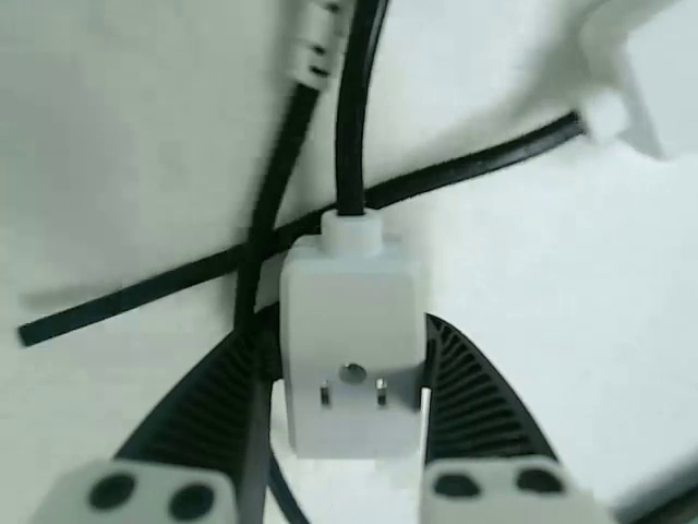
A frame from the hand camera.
The distance between the lens and the white socket block at [349, 328] is 99 millimeters.
The distance from the camera to point [129, 390] is 132 millimeters.
Of point [458, 360] and point [110, 384], the one sitting further away is point [110, 384].
Seen from the camera, point [163, 417] lies at a depth of 88 millimeters.
Relative to the camera, point [91, 411] sits at a depth of 134 millimeters.
